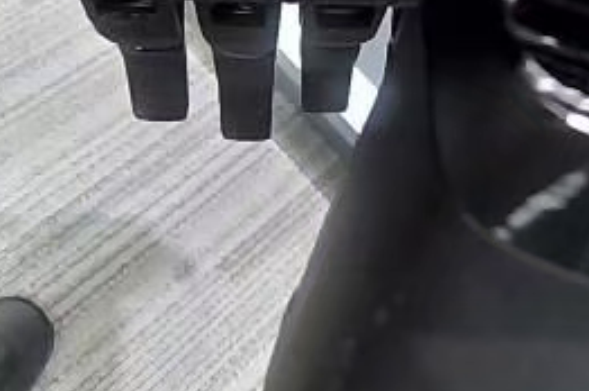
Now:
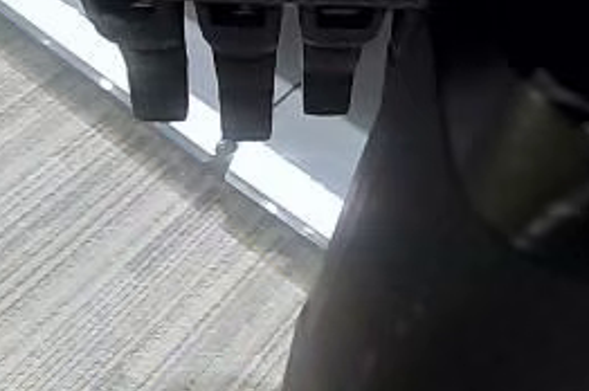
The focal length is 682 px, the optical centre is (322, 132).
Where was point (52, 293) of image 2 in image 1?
out of view
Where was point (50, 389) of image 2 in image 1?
out of view
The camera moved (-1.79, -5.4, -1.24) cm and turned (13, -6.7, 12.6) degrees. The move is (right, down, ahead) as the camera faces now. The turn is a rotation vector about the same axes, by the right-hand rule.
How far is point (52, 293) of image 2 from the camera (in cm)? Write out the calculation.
Match in image 1: out of view, so can't triangulate
Depth by eye: about 62.2 cm
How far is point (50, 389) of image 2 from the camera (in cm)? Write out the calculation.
Match in image 1: out of view, so can't triangulate
Depth by eye: about 57.5 cm
